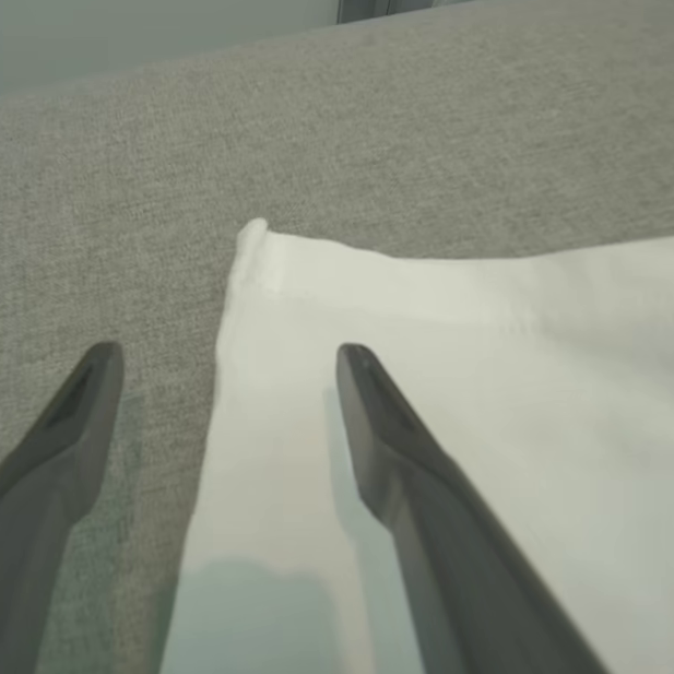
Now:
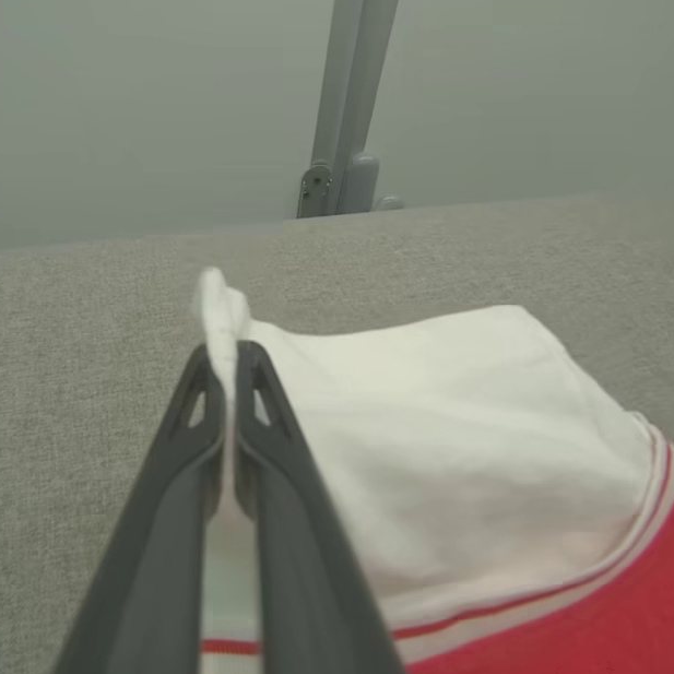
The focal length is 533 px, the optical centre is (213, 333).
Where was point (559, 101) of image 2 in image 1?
out of view
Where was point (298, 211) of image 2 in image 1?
[339, 13]
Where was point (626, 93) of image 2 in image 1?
out of view
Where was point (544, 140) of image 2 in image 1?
out of view
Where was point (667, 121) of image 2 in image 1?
out of view
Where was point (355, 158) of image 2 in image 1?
out of view
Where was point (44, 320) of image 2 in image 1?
out of view
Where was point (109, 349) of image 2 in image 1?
[69, 270]
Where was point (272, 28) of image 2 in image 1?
out of view
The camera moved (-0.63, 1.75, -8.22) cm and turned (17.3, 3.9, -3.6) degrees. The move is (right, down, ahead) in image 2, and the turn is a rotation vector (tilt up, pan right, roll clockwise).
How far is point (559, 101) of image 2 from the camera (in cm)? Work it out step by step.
In image 1: out of view, so can't triangulate
Estimated depth ≈ 62.3 cm
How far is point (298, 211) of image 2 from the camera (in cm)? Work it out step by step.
In image 1: (339, 13)
Lens distortion: small
Without the rotation = (339, 13) rotated by (-17.3, -3.9, 3.6) degrees = (301, 212)
Parallax in x = 301 - 298 = 3 px, too small to triangulate
Estimated depth ≈ 65.0 cm
